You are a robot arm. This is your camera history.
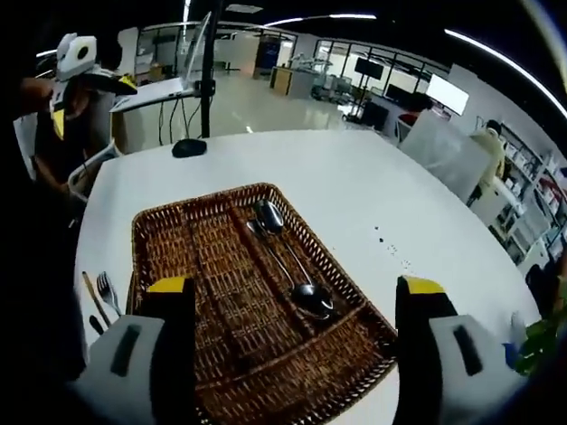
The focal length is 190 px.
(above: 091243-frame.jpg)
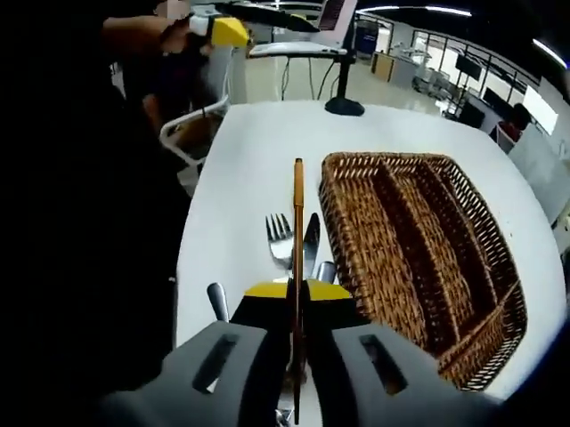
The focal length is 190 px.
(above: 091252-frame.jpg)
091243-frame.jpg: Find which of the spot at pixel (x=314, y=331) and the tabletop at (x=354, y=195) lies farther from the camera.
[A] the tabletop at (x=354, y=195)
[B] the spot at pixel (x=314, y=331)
[A]

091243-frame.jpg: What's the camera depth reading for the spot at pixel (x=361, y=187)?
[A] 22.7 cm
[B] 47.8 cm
[B]

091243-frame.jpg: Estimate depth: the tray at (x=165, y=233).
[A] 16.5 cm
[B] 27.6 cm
[B]

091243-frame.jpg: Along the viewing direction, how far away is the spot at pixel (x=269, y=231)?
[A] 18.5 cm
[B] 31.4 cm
[B]

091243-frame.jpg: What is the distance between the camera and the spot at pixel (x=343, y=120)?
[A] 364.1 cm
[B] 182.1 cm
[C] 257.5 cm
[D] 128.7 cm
[A]

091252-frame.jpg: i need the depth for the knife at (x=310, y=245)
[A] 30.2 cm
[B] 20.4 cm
[B]

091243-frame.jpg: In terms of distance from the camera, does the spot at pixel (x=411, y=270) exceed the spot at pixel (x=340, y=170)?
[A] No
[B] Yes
[A]

